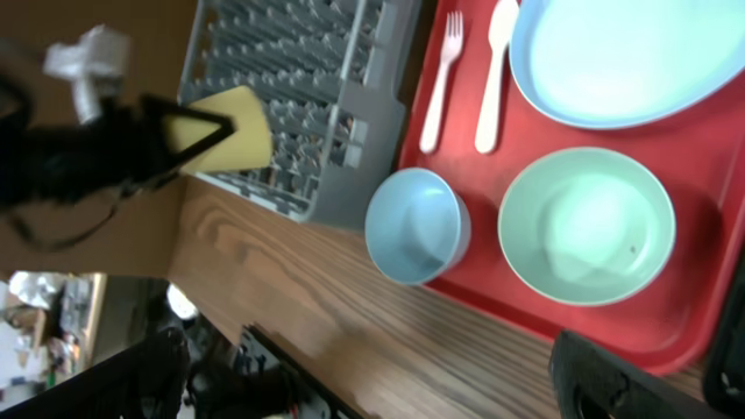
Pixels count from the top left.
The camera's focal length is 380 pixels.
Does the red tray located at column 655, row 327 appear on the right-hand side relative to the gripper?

yes

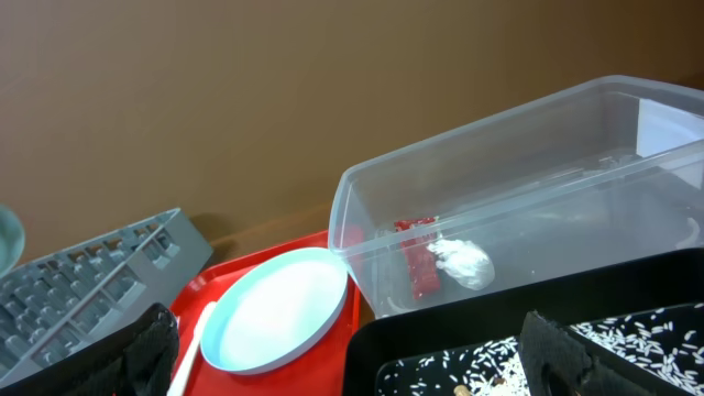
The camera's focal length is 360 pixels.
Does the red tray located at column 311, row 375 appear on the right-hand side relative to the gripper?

no

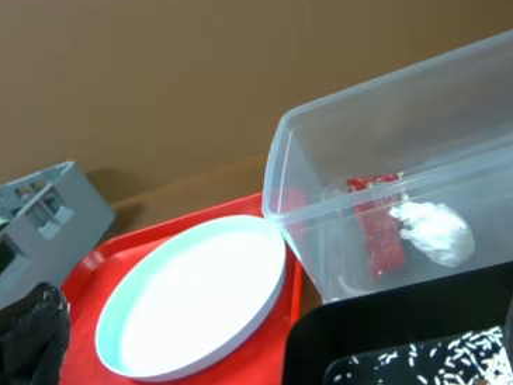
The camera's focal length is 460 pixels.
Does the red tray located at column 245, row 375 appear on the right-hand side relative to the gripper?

no

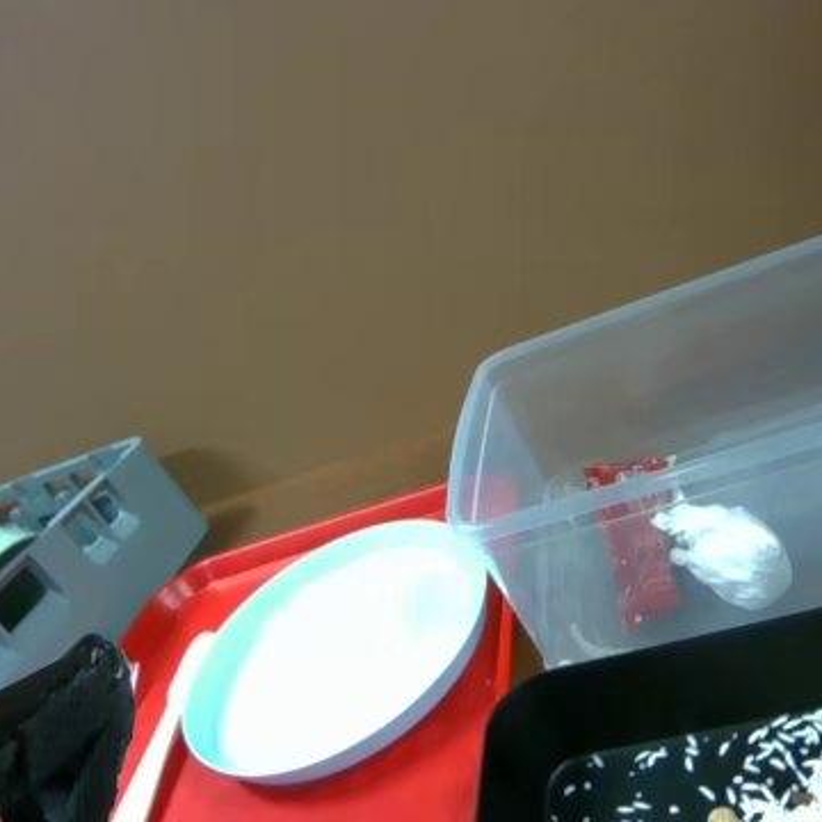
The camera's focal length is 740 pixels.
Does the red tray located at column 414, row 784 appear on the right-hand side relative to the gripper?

no

